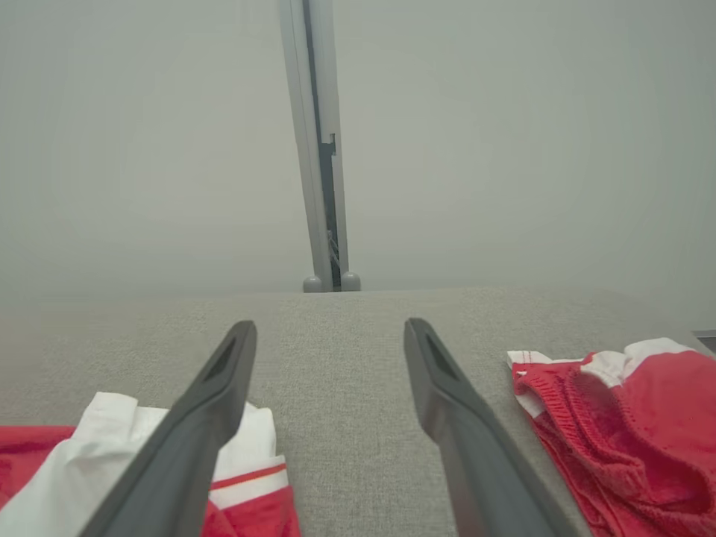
Depth check: which is nearer the camera, pixel <712, 335> or pixel <309, 159>? Use a full sentence.
Answer:
Of the two, pixel <712, 335> and pixel <309, 159>, the one nearest the camera is pixel <309, 159>.
Depth check: which is nearer the camera, pixel <573, 491> or pixel <245, 60>? Use a full sentence.
Answer:
Of the two, pixel <573, 491> and pixel <245, 60>, the one nearest the camera is pixel <573, 491>.
Depth check: which is nearer the camera, pixel <522, 118> or pixel <714, 467>? Use a full sentence.
Answer:
Of the two, pixel <522, 118> and pixel <714, 467>, the one nearest the camera is pixel <714, 467>.
What's the distance to pixel <324, 110> from the camera position in cm? Use a full sentence.
Answer:
The z-distance from the camera to pixel <324, 110> is 61.7 centimeters.
